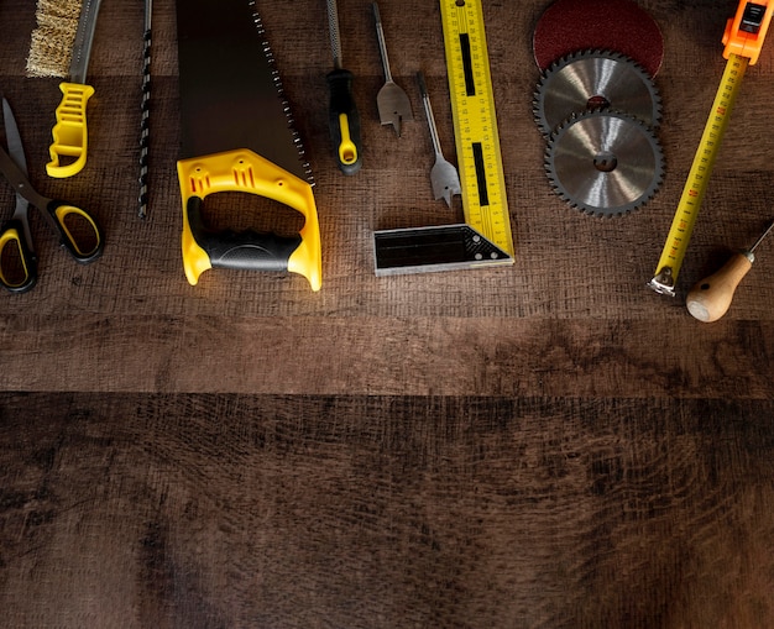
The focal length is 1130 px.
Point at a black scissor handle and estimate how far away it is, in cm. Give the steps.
Position in the image: (77, 231)
Opposite edges: (52, 200), (97, 257)
Size in the image = sqrt((97 - 52)**2 + (257 - 200)**2) = 73 px
Actual size ~ 7.0 cm
Depth = focal length * actual size / size in the image = 1130 * 7.0 / 73 = 108.4 cm
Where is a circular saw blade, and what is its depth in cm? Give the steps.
Position in the image: (595, 89)
Opposite edges: (535, 92), (654, 87)
Size in the image = sqrt((654 - 535)**2 + (92 - 87)**2) = 119 px
Actual size ~ 11.6 cm
Depth = focal length * actual size / size in the image = 1130 * 11.6 / 119 = 110.2 cm
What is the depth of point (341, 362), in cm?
105.1
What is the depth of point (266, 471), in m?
1.027
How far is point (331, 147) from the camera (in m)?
1.109
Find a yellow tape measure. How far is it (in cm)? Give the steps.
Position in the image: (699, 176)
Opposite edges: (659, 292), (738, 57)
Size in the image = sqrt((738 - 659)**2 + (292 - 57)**2) = 248 px
Actual size ~ 23.9 cm
Depth = focal length * actual size / size in the image = 1130 * 23.9 / 248 = 108.9 cm
